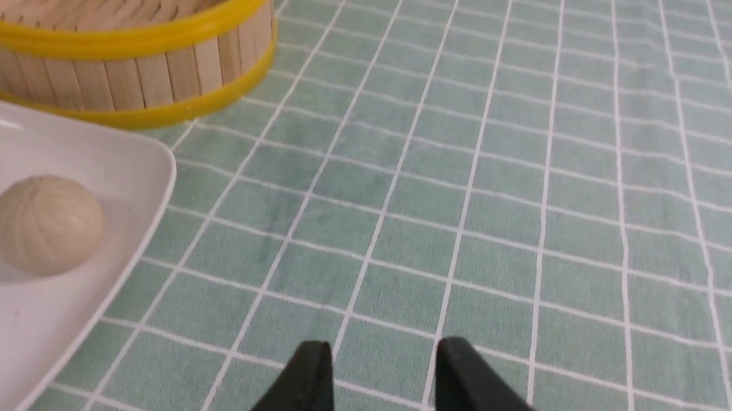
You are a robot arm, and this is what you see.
Prompt: Which has the larger depth value, the spot at pixel (x=281, y=9) or the spot at pixel (x=586, y=219)?
A) the spot at pixel (x=586, y=219)
B) the spot at pixel (x=281, y=9)
Response: B

Prompt: what is distance of the spot at pixel (x=364, y=333) to the camera
A) 113 mm
B) 222 mm
C) 159 mm
D) 311 mm
Response: D

Prompt: Between the spot at pixel (x=429, y=128) and the spot at pixel (x=8, y=46), which is nearer the lens?
A) the spot at pixel (x=429, y=128)
B) the spot at pixel (x=8, y=46)
Response: B

